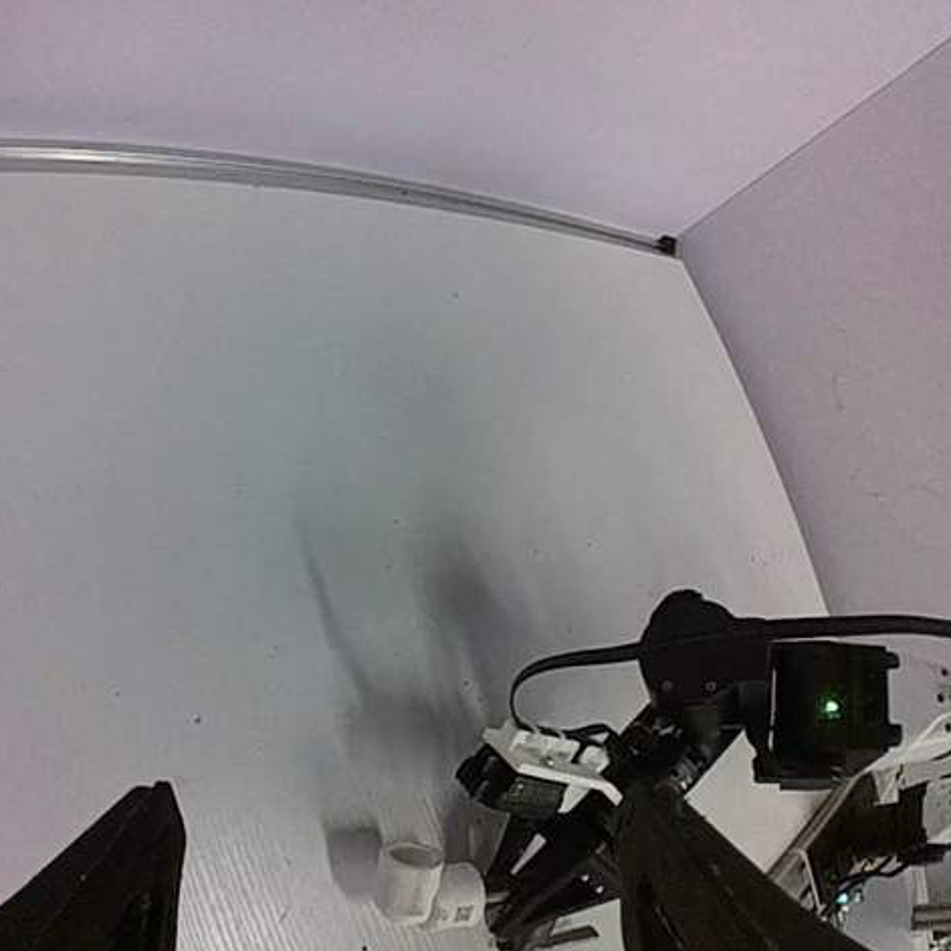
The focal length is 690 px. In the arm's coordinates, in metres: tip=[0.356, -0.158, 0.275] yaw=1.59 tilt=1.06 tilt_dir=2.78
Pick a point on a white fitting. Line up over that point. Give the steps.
White fitting: at (410, 869)
Where the gripper would land: (111, 798)
Gap right in the picture ~ 0.149 m
Gap up in the picture ~ -0.027 m
Picture right, in the arm's axes = (cos(yaw), sin(yaw)) = (cos(1.59), sin(1.59)) = (-0.019, 1.000)
Picture up, in the arm's axes = (-sin(yaw), cos(yaw)) = (-1.000, -0.019)
Move = gap right * picture right + gap up * picture up = 0.149 * (-0.019, 1.000) + (-0.027) * (-1.000, -0.019) = (0.024, 0.150) m
New position = tip + move = (0.356, -0.158) + (0.024, 0.150) = (0.380, -0.008) m
Distance to move = sqrt(0.024**2 + 0.150**2) = 0.152 m
Lined up before moving (within 0.02 m)? 0.152 >= 0.02, so no
